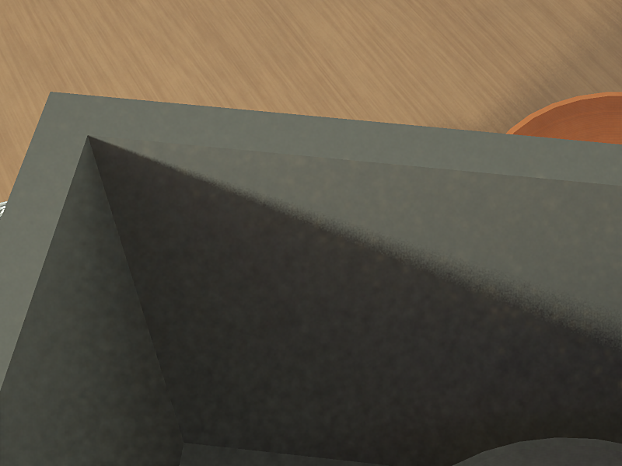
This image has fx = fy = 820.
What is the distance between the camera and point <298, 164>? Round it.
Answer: 20 cm.
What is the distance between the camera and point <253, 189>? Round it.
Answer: 21 cm.
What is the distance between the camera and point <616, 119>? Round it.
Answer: 46 cm.
